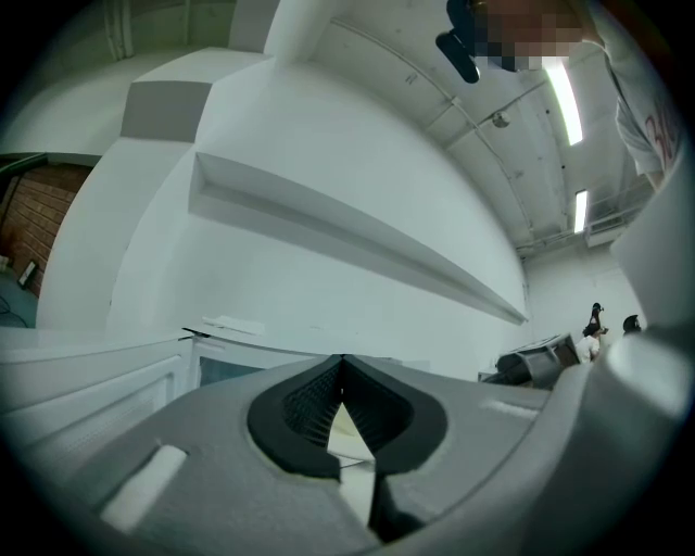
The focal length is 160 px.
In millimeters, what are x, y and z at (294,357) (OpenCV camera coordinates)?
(-74, 121, 222)

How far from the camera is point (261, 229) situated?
0.562 metres

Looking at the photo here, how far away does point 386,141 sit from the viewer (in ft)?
2.725

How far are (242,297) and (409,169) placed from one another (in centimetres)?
110.2

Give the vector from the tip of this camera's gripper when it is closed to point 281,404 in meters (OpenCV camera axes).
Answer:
(-0.033, -0.002, -0.057)

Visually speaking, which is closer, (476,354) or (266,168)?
(266,168)

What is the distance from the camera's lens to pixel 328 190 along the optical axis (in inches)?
21.31

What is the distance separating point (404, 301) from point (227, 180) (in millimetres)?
960

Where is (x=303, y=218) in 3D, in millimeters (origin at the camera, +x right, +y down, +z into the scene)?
(-172, -238, 651)

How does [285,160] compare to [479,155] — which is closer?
[285,160]

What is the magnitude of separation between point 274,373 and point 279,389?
0.055 ft

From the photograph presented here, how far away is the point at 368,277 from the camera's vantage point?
0.746 meters

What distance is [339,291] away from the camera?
26.03 inches

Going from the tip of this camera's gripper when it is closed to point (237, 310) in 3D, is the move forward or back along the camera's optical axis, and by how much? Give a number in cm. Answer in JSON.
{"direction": "forward", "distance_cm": 36.1}

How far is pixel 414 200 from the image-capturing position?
0.791m

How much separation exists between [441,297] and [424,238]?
1.591 ft

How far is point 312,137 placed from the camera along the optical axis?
56.3 centimetres

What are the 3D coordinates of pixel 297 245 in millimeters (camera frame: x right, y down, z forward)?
(-186, -116, 616)

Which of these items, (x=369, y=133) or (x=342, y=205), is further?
(x=369, y=133)

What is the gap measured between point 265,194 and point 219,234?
8.86 inches

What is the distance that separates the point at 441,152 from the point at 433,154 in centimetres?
32.7

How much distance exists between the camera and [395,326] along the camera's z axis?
766 mm

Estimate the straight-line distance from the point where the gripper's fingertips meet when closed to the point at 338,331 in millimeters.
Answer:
542

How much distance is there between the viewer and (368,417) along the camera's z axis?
7.5cm

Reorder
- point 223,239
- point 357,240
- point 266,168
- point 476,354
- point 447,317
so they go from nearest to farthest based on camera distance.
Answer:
point 266,168, point 223,239, point 357,240, point 447,317, point 476,354

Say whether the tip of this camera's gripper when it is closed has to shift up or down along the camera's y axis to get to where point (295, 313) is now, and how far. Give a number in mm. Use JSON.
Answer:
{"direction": "down", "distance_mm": 81}

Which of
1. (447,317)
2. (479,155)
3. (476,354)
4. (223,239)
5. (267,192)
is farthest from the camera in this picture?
(479,155)
